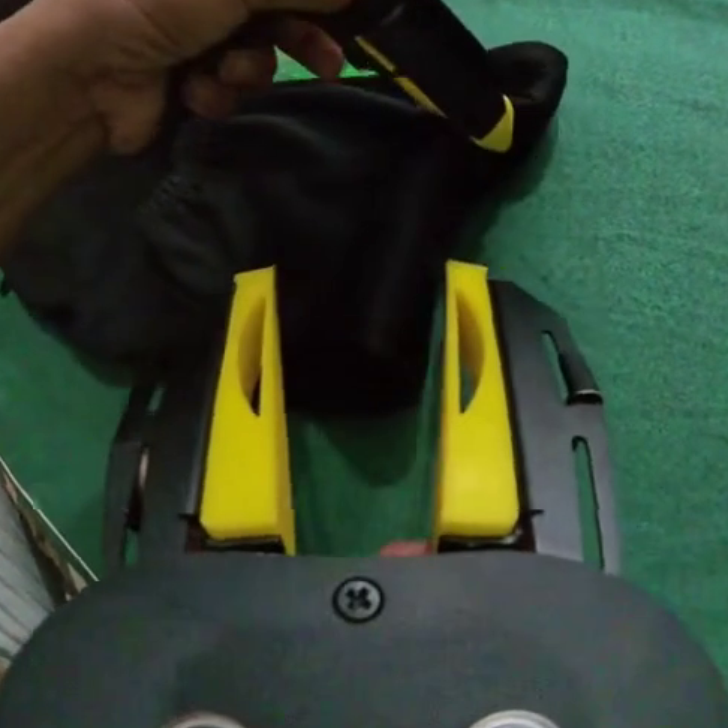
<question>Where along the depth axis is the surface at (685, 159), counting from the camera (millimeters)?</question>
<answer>220 millimeters</answer>
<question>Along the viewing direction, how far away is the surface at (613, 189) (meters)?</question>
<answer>0.236 meters</answer>
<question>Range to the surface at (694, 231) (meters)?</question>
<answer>0.210 meters</answer>
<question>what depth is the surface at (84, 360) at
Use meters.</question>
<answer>0.386 meters</answer>
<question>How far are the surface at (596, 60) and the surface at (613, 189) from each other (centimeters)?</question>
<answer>14.6 centimeters</answer>
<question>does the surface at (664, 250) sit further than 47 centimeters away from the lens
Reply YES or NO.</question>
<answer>NO</answer>
